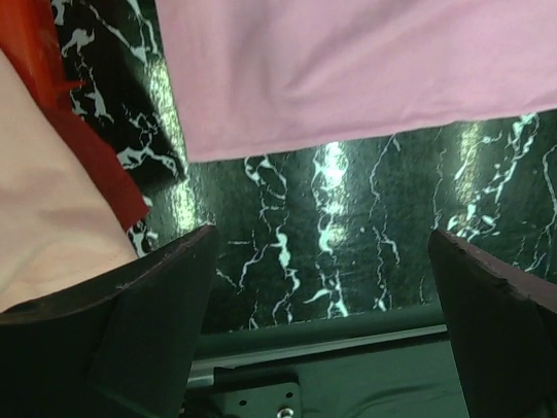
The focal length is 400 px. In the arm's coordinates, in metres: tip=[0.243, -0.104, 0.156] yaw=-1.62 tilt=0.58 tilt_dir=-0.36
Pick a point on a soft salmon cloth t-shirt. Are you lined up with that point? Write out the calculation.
Soft salmon cloth t-shirt: at (305, 40)
Spot straight below the gripper: (284, 147)
Gap right in the picture ≈ 0.014 m
Gap up in the picture ≈ 0.072 m
Picture right, in the arm's axes = (cos(yaw), sin(yaw)) = (cos(-1.62), sin(-1.62)) = (-0.049, -0.999)
Picture up, in the arm's axes = (-sin(yaw), cos(yaw)) = (0.999, -0.049)
Move = gap right × picture right + gap up × picture up = 0.014 × (-0.049, -0.999) + 0.072 × (0.999, -0.049) = (0.071, -0.018) m
New position = tip + move = (0.243, -0.104) + (0.071, -0.018) = (0.314, -0.122) m
Length of the move = √(0.071² + (-0.018)²) = 0.073 m
Lined up (within 0.02 m)? 0.073 ≥ 0.02, so no
